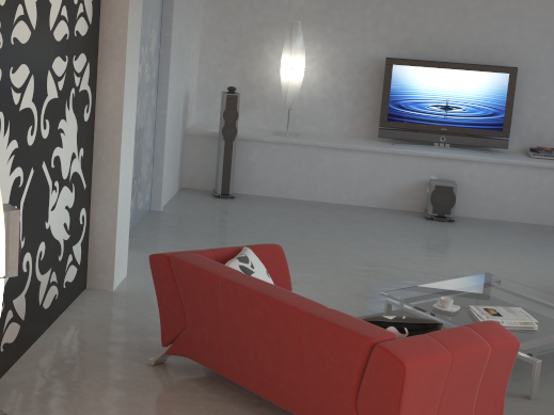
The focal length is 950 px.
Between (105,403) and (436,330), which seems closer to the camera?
(436,330)

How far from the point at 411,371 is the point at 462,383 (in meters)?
0.47

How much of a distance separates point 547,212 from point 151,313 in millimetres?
5203

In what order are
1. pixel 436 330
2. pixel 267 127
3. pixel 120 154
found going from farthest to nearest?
pixel 267 127 → pixel 120 154 → pixel 436 330

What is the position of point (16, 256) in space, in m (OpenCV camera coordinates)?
(-1.23, 0.23, 4.40)

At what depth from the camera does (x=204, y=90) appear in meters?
10.7

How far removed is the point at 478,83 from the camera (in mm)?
10222

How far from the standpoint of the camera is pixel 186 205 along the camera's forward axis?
377 inches

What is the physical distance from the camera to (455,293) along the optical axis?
650 cm

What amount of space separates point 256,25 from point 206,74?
2.61 ft

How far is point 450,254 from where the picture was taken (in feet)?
28.3

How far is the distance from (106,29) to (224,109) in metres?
3.50

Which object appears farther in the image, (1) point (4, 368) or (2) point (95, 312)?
(2) point (95, 312)

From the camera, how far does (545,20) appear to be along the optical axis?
1026cm

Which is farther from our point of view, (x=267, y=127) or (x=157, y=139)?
(x=267, y=127)

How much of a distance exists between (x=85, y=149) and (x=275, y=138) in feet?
13.1

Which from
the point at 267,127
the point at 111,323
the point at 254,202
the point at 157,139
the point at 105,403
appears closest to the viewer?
the point at 105,403

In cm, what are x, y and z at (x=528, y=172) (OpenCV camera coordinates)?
(256, -37, 1002)

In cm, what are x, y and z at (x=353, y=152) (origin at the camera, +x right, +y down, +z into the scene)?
(81, -59, 1013)

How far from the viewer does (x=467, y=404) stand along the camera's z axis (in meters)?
4.61

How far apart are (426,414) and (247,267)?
4.52ft

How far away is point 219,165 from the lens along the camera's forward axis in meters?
9.94

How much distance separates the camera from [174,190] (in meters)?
9.96
